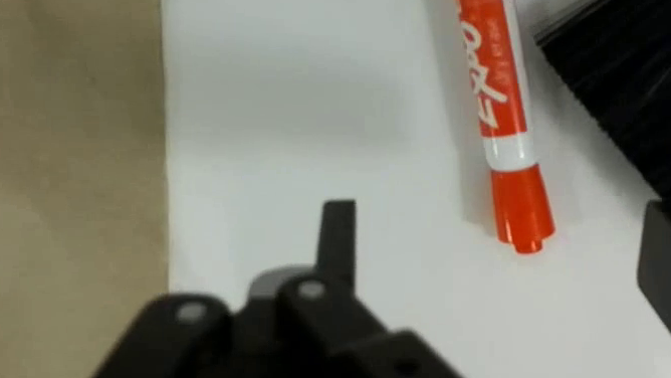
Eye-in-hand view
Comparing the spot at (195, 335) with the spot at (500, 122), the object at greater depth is the spot at (500, 122).
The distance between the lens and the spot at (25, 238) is 0.269 metres.
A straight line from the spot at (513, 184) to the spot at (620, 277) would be 0.052 metres long.
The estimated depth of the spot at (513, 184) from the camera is 0.226 metres.
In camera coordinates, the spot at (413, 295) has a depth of 0.254 metres.
